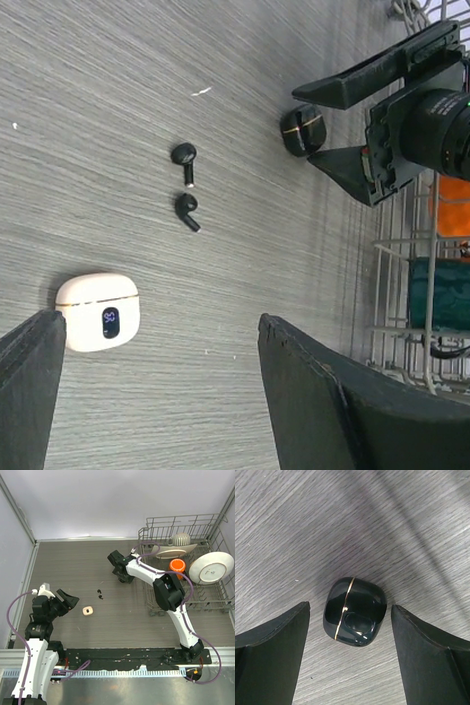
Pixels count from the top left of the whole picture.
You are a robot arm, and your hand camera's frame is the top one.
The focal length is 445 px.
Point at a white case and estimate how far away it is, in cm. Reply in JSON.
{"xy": [98, 312], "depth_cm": 25.4}
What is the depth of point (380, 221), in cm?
54.9
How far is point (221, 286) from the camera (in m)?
0.356
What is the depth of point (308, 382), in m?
0.095
